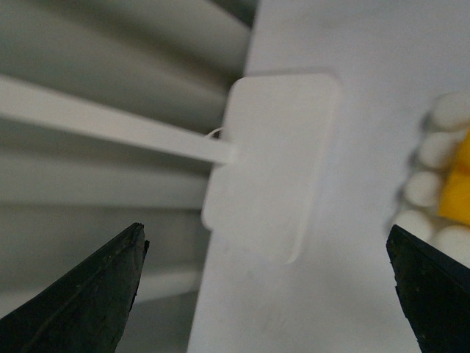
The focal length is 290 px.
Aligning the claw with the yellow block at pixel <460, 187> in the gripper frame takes 5.6 in to the right and 1.4 in down.
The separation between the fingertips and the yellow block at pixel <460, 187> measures 6.7 in.
